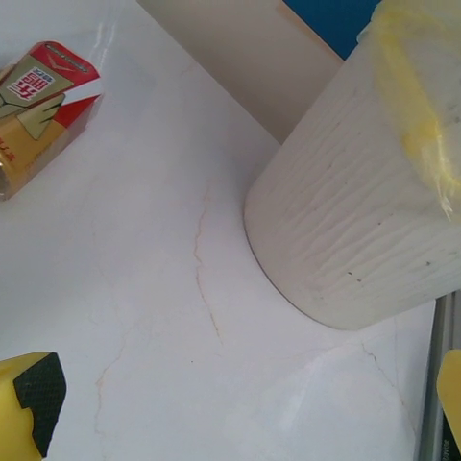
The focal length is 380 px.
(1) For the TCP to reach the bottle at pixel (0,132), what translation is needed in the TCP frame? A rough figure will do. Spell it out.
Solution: Left by six inches / up by one inch / forward by seven inches.
